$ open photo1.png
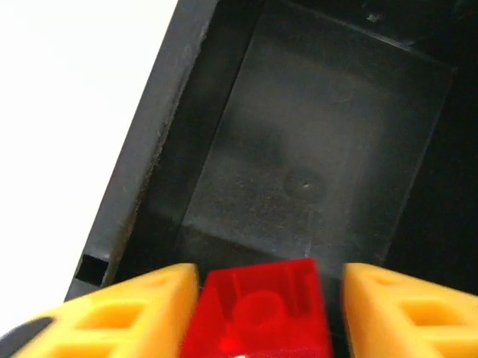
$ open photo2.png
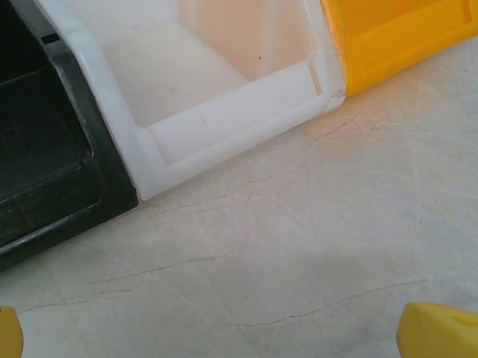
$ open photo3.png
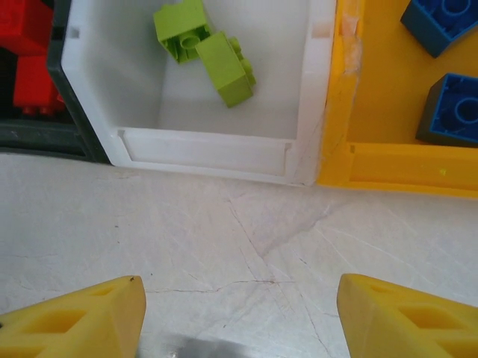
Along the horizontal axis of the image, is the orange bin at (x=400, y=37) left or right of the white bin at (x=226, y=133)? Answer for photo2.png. right
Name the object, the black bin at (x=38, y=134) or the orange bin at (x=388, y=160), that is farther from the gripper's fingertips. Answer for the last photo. the black bin
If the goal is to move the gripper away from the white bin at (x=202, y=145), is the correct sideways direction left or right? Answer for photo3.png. right
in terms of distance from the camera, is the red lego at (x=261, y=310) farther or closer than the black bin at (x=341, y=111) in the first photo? closer
